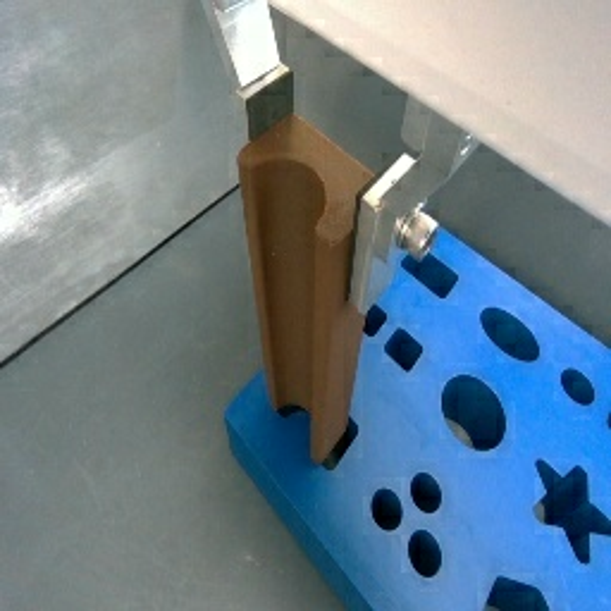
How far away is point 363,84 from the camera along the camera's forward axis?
38.5cm

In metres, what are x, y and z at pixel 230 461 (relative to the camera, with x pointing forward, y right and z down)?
(0.282, -0.052, 0.089)

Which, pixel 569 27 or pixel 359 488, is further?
pixel 359 488

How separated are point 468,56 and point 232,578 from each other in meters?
0.26

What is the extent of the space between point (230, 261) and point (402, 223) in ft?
0.95

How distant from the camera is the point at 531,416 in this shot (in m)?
0.25

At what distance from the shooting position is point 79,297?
1.132 ft

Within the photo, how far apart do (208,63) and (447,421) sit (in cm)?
38.0

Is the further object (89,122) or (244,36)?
(89,122)

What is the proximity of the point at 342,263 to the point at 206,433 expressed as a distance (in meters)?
0.21

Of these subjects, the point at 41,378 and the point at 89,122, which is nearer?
the point at 41,378

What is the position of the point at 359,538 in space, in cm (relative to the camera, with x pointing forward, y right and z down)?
(21.2, 3.5, 10.0)

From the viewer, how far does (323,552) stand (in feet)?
0.71

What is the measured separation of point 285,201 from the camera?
0.14 metres

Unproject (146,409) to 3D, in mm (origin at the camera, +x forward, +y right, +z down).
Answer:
(300, -123, 63)

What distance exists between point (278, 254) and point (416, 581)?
0.507 ft

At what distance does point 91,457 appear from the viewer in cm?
28.0

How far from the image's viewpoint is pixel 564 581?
8.02 inches

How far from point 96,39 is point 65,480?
1.022 ft

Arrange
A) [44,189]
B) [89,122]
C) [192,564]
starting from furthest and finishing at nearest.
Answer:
1. [89,122]
2. [44,189]
3. [192,564]

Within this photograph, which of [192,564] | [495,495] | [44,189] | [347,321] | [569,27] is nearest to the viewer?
[569,27]

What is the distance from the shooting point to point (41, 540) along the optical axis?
0.25 metres

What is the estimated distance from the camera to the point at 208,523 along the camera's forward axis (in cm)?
26.0
